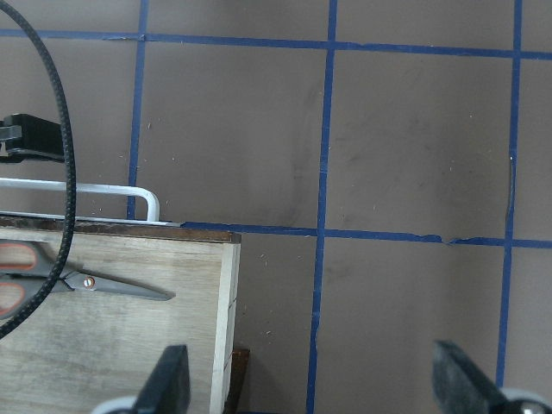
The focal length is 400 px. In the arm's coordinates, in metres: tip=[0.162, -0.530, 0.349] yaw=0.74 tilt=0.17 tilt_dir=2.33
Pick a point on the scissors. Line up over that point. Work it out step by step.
Scissors: pixel (21, 279)
Spot straight below the gripper: (291, 271)
Offset right in the image ≈ -0.265 m
Offset up in the image ≈ 0.009 m
Image right, in the arm's axes = (cos(yaw), sin(yaw)) = (cos(0.74), sin(0.74)) = (0.738, 0.674)
Image up, in the arm's axes = (-sin(yaw), cos(yaw)) = (-0.674, 0.738)
Move = offset right * image right + offset up * image up = -0.265 * (0.738, 0.674) + 0.009 * (-0.674, 0.738) = (-0.202, -0.172) m
Target = tip + move = (0.162, -0.530) + (-0.202, -0.172) = (-0.040, -0.702) m
Length of the move = sqrt((-0.202)^2 + (-0.172)^2) = 0.265 m
Already lined up (within 0.02 m)? 0.265 >= 0.02, so no
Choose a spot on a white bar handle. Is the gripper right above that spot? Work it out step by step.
White bar handle: pixel (47, 185)
Spot straight below the gripper: (291, 271)
Offset right in the image ≈ -0.226 m
Offset up in the image ≈ 0.098 m
Image right, in the arm's axes = (cos(yaw), sin(yaw)) = (cos(0.74), sin(0.74)) = (0.738, 0.674)
Image up, in the arm's axes = (-sin(yaw), cos(yaw)) = (-0.674, 0.738)
Move = offset right * image right + offset up * image up = -0.226 * (0.738, 0.674) + 0.098 * (-0.674, 0.738) = (-0.233, -0.080) m
Target = tip + move = (0.162, -0.530) + (-0.233, -0.080) = (-0.071, -0.610) m
Length of the move = sqrt((-0.233)^2 + (-0.080)^2) = 0.246 m
Lined up (within 0.02 m)? 0.246 >= 0.02, so no
